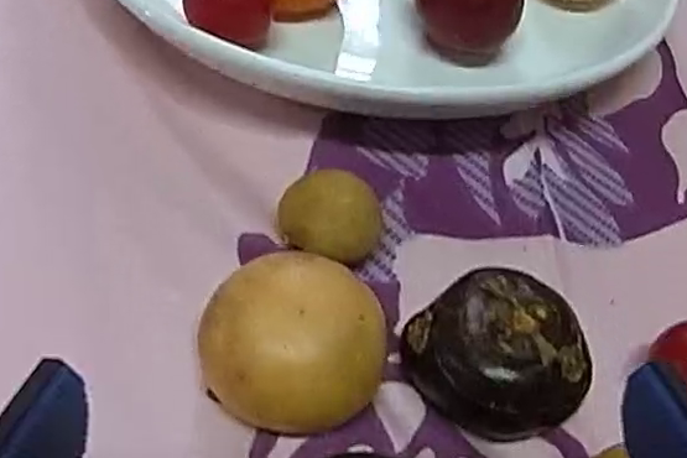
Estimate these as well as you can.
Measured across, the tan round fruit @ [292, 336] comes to 44 mm.
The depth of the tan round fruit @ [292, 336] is 171 mm.
